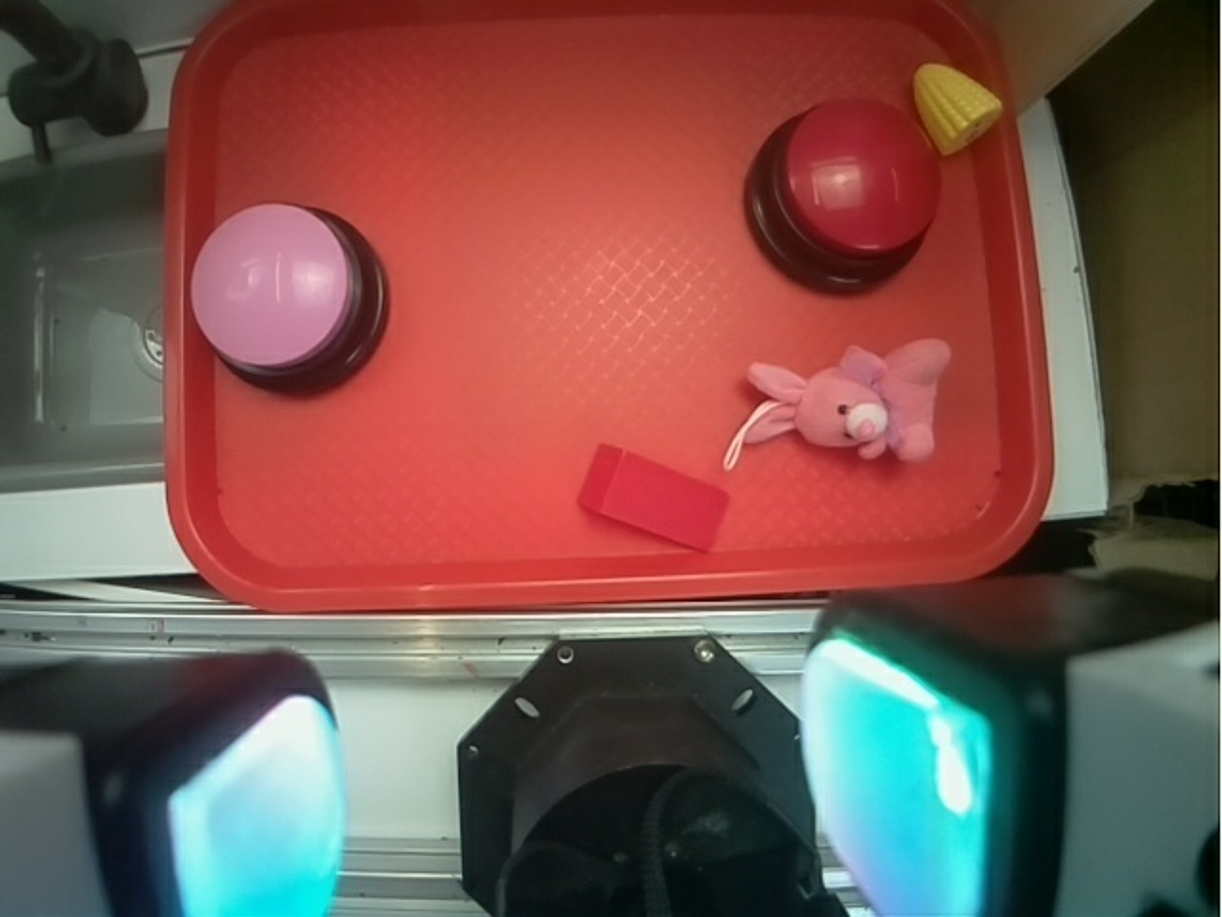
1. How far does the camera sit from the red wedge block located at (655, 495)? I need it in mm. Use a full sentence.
In camera coordinates, the red wedge block located at (655, 495) has a depth of 282 millimeters.
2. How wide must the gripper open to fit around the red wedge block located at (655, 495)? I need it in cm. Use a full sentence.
For the red wedge block located at (655, 495), the width is 3.2 centimeters.
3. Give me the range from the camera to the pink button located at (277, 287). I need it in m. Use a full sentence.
The camera sees the pink button located at (277, 287) at a depth of 0.259 meters.
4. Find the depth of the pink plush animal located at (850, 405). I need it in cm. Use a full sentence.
In camera coordinates, the pink plush animal located at (850, 405) has a depth of 26.6 centimeters.
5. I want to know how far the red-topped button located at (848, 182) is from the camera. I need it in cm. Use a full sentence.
The z-distance from the camera to the red-topped button located at (848, 182) is 26.4 centimeters.
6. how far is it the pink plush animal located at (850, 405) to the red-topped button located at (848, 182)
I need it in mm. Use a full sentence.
The distance from the pink plush animal located at (850, 405) to the red-topped button located at (848, 182) is 96 millimeters.
